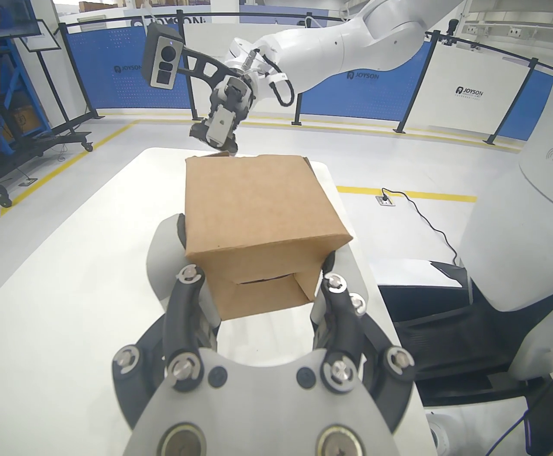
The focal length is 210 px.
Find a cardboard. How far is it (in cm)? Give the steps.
Pixel: (264, 225)
Endpoints: (186, 238), (349, 234)
Span in the image = √((349 − 186)² + (238 − 234)²) = 163 px
Actual span ≈ 7.6 cm
Depth = focal length × actual span / span in the image = 210 × 7.6 / 163 = 9.8 cm
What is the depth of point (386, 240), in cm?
130.5
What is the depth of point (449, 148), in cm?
251.8
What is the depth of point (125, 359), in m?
0.068
